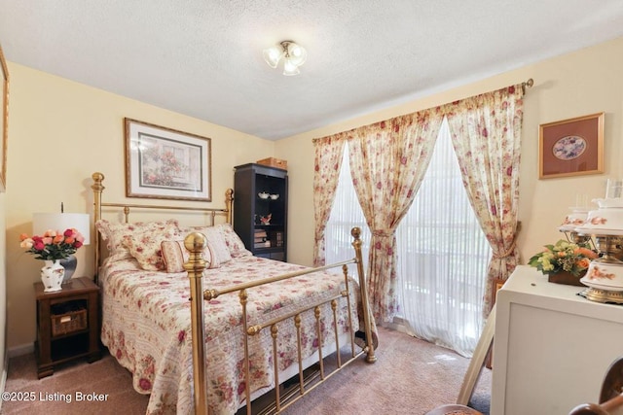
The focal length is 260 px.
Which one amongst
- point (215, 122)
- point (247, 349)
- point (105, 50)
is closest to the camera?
point (247, 349)

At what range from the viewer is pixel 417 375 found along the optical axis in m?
1.95

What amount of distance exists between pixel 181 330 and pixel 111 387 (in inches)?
45.8

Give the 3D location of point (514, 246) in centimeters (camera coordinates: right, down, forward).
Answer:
(161, 31, 204)

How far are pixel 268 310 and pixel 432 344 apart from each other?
1831mm

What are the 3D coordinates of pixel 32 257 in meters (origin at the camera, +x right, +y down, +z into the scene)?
(-2.36, 0.42, 2.18)

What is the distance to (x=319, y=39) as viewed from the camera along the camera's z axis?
5.83ft

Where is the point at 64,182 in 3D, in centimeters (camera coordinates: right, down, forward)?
(-223, -23, 234)

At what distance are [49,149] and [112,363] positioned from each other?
6.26ft

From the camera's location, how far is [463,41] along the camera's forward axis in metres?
1.77

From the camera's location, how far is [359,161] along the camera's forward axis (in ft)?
9.87

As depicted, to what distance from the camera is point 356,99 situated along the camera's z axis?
268 cm

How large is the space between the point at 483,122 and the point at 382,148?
0.95 m

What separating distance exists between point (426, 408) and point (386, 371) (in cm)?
40

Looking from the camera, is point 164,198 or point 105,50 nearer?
point 105,50

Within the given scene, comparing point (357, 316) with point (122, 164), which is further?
point (122, 164)

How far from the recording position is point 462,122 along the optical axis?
2312mm

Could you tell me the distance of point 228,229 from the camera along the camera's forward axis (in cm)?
312

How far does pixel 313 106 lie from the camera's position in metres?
2.85

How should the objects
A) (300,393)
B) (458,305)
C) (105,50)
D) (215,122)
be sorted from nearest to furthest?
(300,393) → (105,50) → (458,305) → (215,122)

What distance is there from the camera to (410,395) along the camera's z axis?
173cm

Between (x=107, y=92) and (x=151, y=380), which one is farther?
(x=107, y=92)

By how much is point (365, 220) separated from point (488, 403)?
5.94 feet
